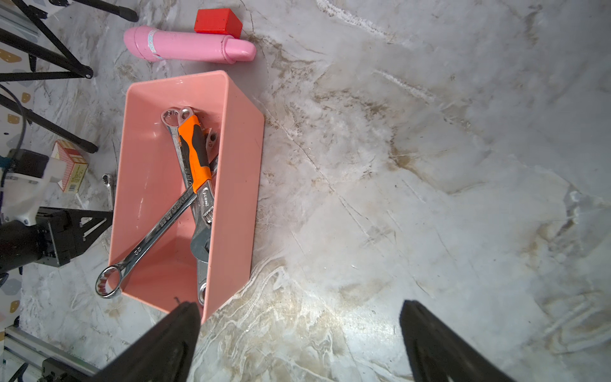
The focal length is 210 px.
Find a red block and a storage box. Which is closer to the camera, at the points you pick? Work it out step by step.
Red block: at (217, 21), depth ≈ 28.5 cm
Storage box: at (64, 153), depth ≈ 42.9 cm
Depths: 28.5 < 42.9
Closer: red block
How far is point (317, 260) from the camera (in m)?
0.25
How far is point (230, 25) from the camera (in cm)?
28.7
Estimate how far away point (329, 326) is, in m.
0.24
